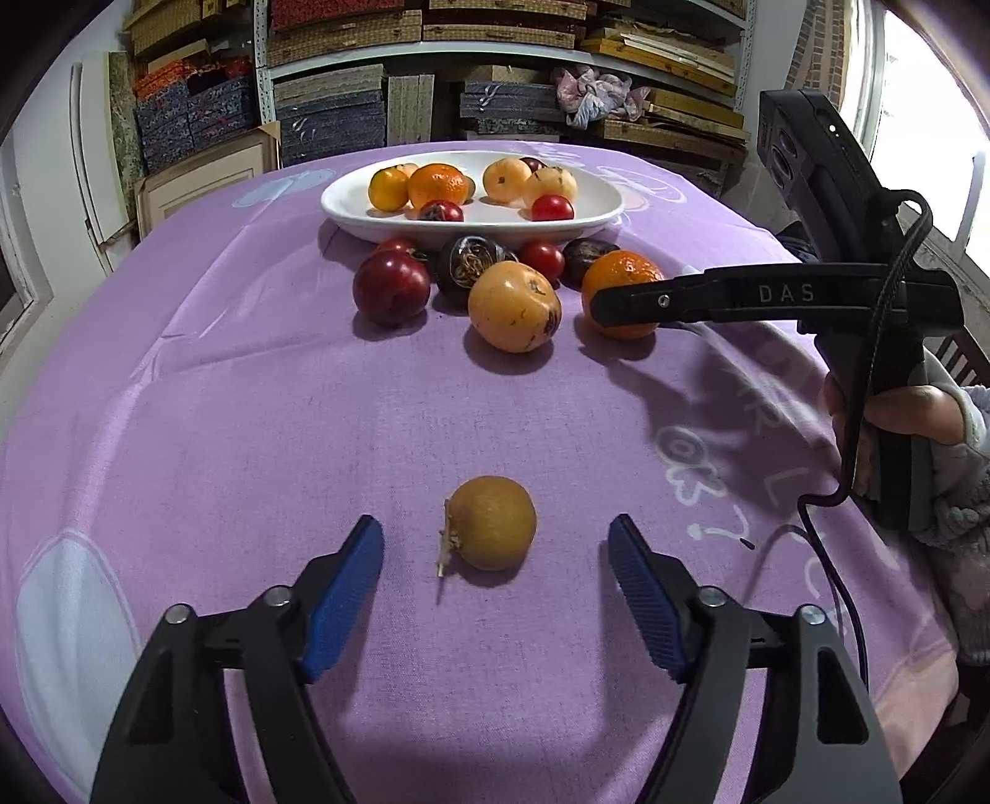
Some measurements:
If a robot sorting these two by position mixed up its rule and ordered them right-to-left instead of left-to-right, which comes first, the red plum or the mandarin at x=622, y=279? Answer: the mandarin
To blur out the part of the purple cloth at x=247, y=433 for privacy, which half of the image can stay sharp, right or left? Answer: right
If the small brown fruit at x=491, y=523 gets picked up only if it is not closer to the camera than the mandarin at x=622, y=279, does the small brown fruit at x=491, y=523 get picked up? Answer: no
Trimming the picture strip by strip from its bottom, does the small brown fruit at x=491, y=523 survive longer than the yellow-orange fruit at x=513, y=307? Answer: no
If a sideways scanning beam hits the mandarin at x=622, y=279 after the red plum, is it travelling toward the left or right? Answer: right
